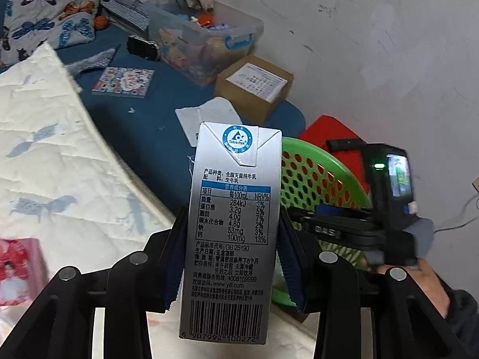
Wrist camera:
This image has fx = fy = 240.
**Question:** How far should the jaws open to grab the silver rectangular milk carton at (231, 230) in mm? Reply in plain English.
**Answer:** Looks like 39 millimeters.

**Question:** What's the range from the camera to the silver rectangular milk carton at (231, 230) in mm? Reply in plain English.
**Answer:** About 101 millimeters from the camera.

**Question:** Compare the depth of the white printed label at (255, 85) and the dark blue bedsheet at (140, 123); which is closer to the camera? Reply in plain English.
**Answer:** Should be the dark blue bedsheet.

